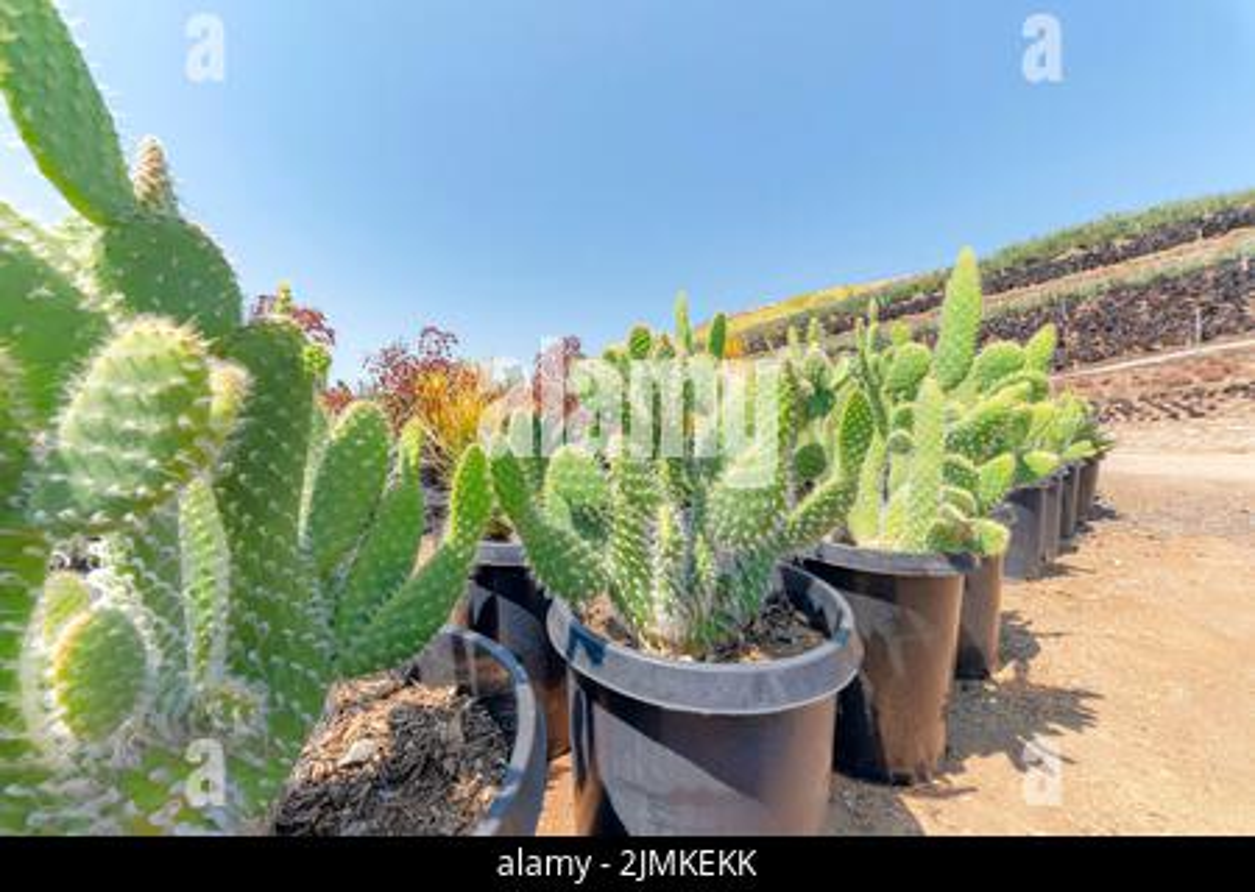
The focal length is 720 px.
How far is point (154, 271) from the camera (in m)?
0.661
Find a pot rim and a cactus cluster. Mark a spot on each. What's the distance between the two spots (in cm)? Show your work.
Pot rim: at (706, 678), depth ≈ 91.8 cm
Cactus cluster: at (679, 491), depth ≈ 109.9 cm
Difference in the image plane ≈ 22.8 cm
Depth difference = 109.9 − 91.8 = 18.1 cm
Total distance = √(difference in the image plane² + depth difference²) = √(22.8² + 18.1²) = 29.1 cm
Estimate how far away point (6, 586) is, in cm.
52.3
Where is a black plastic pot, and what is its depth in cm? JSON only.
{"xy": [706, 731], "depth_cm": 93.6}
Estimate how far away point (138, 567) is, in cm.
68.9
